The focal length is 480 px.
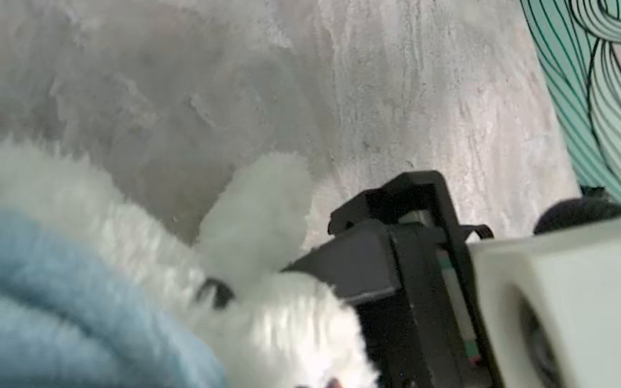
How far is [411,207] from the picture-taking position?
0.171 m

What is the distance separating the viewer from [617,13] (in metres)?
0.594

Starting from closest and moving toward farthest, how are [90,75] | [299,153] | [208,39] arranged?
[90,75] < [208,39] < [299,153]

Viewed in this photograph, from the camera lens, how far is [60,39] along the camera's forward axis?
19.6 cm

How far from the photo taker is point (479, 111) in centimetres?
47.1

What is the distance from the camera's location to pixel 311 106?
0.309m

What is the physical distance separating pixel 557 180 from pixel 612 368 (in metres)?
0.560

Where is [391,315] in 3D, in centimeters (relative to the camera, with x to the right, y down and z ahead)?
(2.3, 3.3, 15.3)

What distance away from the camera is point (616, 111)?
2.121 ft

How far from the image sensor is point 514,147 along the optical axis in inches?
20.34

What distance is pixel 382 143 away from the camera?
0.360 meters

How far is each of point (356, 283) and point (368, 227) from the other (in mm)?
15

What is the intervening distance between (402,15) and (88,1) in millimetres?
265

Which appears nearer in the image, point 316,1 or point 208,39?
point 208,39

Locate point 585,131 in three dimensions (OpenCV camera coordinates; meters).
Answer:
(0.355, -0.081, 0.679)

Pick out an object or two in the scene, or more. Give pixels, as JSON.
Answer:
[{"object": "ear", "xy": [255, 206]}]

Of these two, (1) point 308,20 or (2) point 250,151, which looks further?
(1) point 308,20

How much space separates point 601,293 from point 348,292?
70 mm
